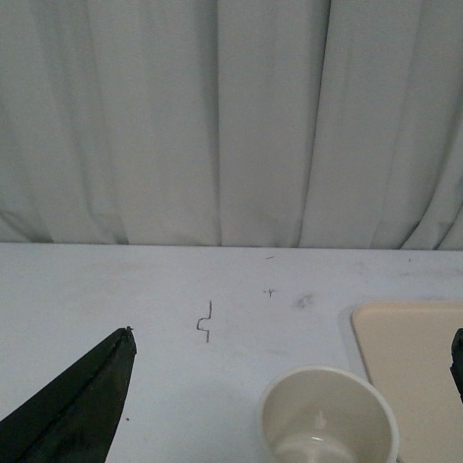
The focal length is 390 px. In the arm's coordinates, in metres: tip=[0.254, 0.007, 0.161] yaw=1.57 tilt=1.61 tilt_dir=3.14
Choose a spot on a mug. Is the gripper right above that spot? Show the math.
Mug: pixel (329, 425)
Where the gripper would land: below the picture
Gap right in the picture ≈ 0.068 m
Gap up in the picture ≈ 0.144 m
Picture right, in the arm's axes = (cos(yaw), sin(yaw)) = (cos(1.57), sin(1.57)) = (0.001, 1.000)
Picture up, in the arm's axes = (-sin(yaw), cos(yaw)) = (-1.000, 0.001)
Move = gap right × picture right + gap up × picture up = 0.068 × (0.001, 1.000) + 0.144 × (-1.000, 0.001) = (-0.144, 0.068) m
Target = tip + move = (0.254, 0.007) + (-0.144, 0.068) = (0.110, 0.075) m
Length of the move = √((-0.144)² + 0.068²) = 0.159 m
Lined up (within 0.02 m)? 0.159 ≥ 0.02, so no
